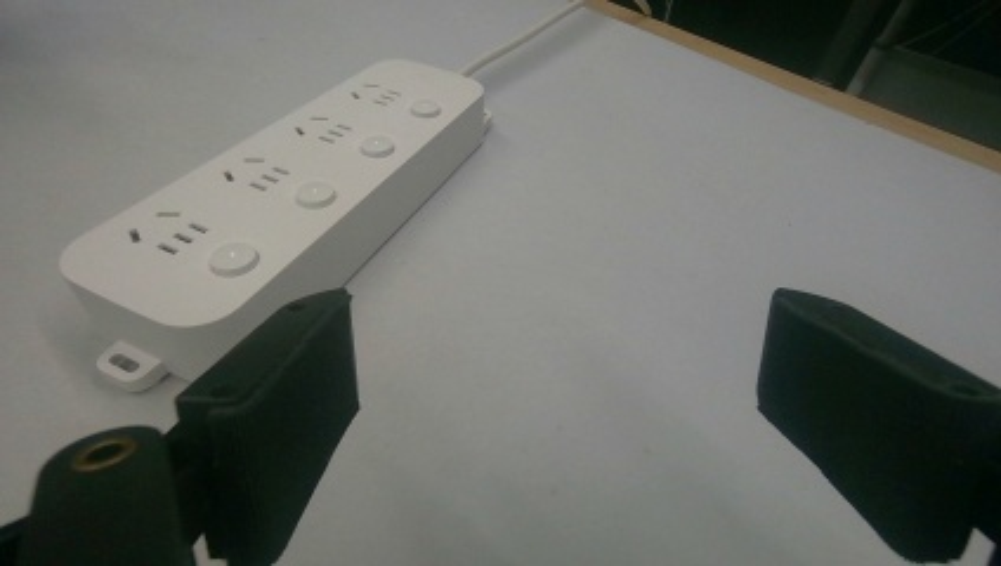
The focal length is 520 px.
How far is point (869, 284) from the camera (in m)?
0.245
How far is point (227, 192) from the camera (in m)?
0.196
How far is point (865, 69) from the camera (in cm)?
140.1
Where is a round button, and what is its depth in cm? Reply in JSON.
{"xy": [234, 258], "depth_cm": 17.0}
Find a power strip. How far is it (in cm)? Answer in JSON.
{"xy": [256, 234], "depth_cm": 18.1}
